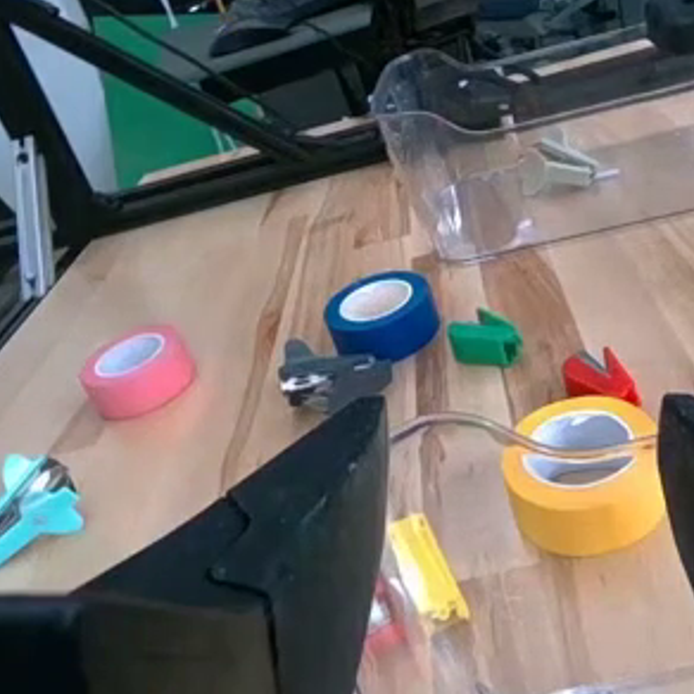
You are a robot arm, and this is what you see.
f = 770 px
### farther from camera: the pink tape roll near (139, 371) or the yellow tape roll near (585, 505)?
It's the pink tape roll.

### 10 cm: is the blue roll near (381, 312) wider than that? True or false?
False.

### How much is the width of the pink tape roll near (139, 371)?
About 5.9 cm, judging by the image.

### Please tell me the depth of the blue roll near (381, 312) as seen from the camera.
The camera is 43.4 cm from the blue roll near (381, 312).

### Distance, the teal staple remover near (32, 509) to the yellow tape roll near (585, 505)?
~26.1 cm

